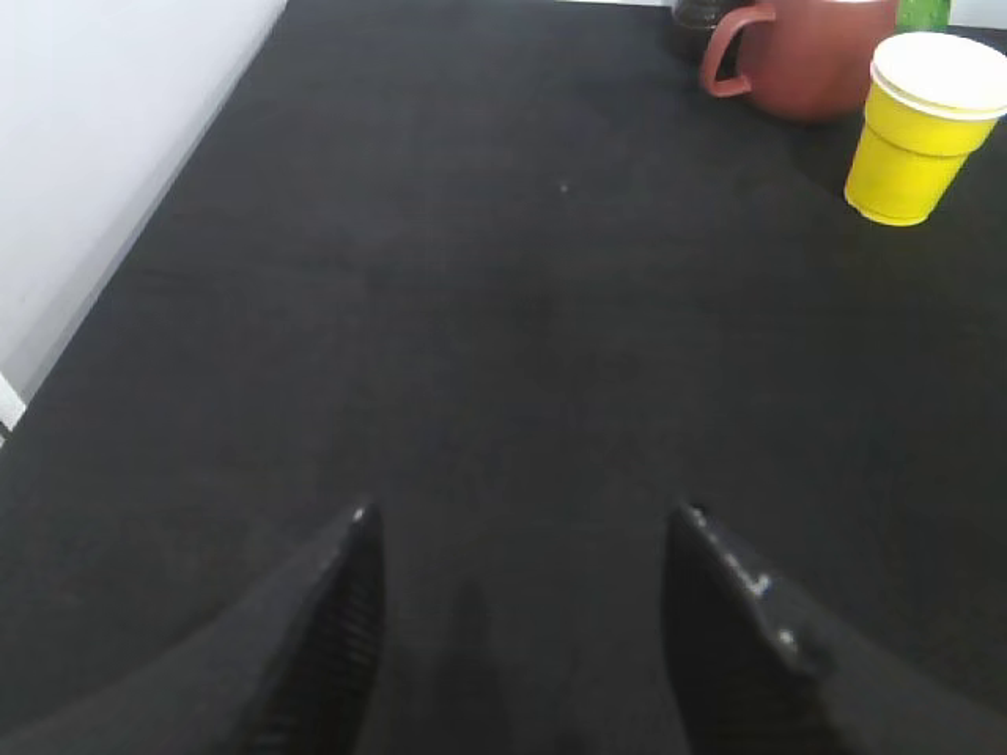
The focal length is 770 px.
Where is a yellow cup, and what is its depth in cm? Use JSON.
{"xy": [924, 126], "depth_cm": 38.7}
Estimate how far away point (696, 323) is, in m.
0.38
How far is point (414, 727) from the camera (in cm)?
25.6
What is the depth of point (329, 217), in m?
0.43
